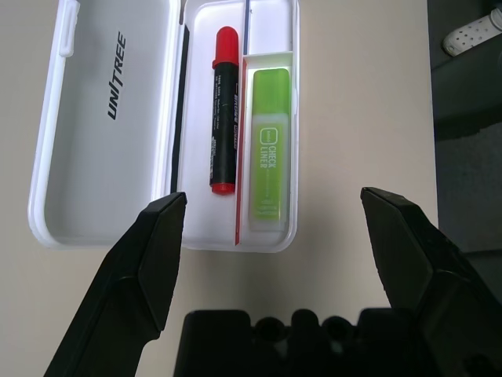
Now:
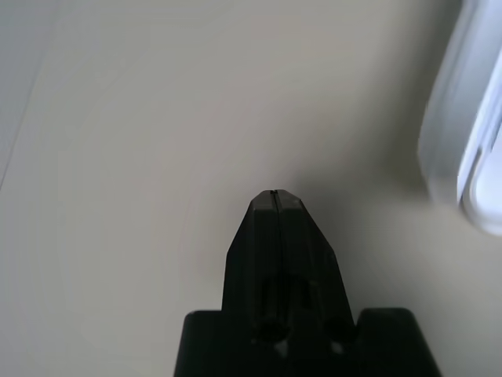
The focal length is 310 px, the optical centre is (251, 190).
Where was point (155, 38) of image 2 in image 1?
out of view
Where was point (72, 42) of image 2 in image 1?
out of view
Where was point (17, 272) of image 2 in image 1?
out of view
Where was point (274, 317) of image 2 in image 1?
on the gripper
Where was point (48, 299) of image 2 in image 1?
out of view
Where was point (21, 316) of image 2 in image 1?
out of view
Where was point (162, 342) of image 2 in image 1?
out of view
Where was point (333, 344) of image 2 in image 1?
on the gripper
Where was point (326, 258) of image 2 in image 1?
on the gripper
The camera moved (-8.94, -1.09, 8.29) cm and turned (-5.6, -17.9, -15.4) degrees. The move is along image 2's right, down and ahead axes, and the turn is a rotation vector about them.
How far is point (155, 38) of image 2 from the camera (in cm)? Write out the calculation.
Match in image 1: out of view, so can't triangulate
Depth by eye ≈ 25.0 cm
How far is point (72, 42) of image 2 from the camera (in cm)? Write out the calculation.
Match in image 1: out of view, so can't triangulate
Depth by eye ≈ 30.0 cm
